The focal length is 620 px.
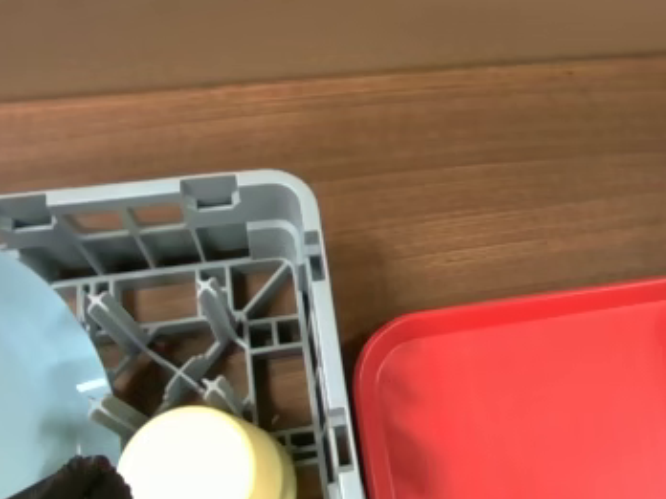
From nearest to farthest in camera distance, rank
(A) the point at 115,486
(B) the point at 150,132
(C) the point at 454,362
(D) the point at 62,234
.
(A) the point at 115,486, (D) the point at 62,234, (C) the point at 454,362, (B) the point at 150,132

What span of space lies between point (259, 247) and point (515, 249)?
0.182 meters

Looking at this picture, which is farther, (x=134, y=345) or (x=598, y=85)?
(x=598, y=85)

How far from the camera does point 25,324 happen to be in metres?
0.324

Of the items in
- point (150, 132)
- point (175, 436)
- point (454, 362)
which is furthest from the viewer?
point (150, 132)

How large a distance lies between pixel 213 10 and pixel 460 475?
0.341m

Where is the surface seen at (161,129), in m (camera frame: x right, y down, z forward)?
(-0.123, -0.088, 0.481)

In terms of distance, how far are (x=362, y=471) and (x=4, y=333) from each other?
20.0 cm

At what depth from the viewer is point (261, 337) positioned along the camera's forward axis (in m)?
0.402

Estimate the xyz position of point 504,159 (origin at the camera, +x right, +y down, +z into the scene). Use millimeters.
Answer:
(134, -70, 474)

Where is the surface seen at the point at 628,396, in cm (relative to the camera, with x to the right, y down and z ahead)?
(19.8, 9.9, 39.0)

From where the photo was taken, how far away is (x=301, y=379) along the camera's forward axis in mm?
394

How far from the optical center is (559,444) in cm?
37.7

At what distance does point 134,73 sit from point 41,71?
2.35 inches

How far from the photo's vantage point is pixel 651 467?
0.370 m

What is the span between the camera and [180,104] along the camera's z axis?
0.491 m

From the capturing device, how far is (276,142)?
0.478 m

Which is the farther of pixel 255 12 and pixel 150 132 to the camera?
pixel 150 132

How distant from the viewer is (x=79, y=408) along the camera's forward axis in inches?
13.49

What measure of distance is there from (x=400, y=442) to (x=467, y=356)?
2.81 inches

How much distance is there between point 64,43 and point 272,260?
0.201 meters

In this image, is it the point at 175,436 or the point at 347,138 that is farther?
the point at 347,138

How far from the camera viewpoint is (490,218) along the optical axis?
1.478 feet
